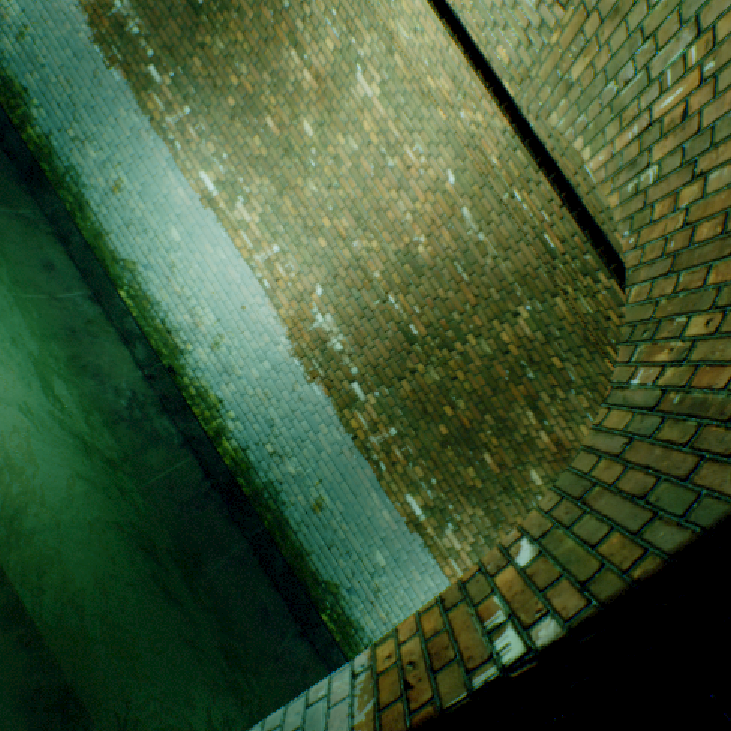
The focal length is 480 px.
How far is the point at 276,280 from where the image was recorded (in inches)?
243

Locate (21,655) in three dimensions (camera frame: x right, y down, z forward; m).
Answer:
(-2.13, 1.79, 2.83)

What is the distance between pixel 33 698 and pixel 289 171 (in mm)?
5629

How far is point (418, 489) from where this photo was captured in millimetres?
6204

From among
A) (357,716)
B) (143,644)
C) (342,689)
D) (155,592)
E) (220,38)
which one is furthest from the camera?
(220,38)

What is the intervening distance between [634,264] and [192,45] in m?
6.37

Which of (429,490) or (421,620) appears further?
(429,490)

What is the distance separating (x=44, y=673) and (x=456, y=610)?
9.61 ft

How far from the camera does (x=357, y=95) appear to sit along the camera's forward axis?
17.3 ft

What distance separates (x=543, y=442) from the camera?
5.64 meters

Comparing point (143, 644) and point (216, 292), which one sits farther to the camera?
point (216, 292)

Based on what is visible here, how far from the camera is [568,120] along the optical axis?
2.99 meters

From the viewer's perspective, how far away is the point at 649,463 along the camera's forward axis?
1.45m

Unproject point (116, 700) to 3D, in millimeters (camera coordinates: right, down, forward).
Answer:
(-1865, 2489, 3461)

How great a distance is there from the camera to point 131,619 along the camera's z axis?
13.3 feet

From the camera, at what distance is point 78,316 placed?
5645mm

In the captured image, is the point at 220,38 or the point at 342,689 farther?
the point at 220,38

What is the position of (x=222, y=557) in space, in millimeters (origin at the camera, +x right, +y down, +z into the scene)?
(-1721, 2288, 5616)

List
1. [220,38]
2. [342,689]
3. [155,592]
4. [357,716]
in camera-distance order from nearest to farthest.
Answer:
1. [357,716]
2. [342,689]
3. [155,592]
4. [220,38]

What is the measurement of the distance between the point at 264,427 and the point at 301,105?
13.2 ft

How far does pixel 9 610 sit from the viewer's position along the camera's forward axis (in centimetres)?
292

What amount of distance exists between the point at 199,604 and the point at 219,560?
0.68 meters

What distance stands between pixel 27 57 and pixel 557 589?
850cm
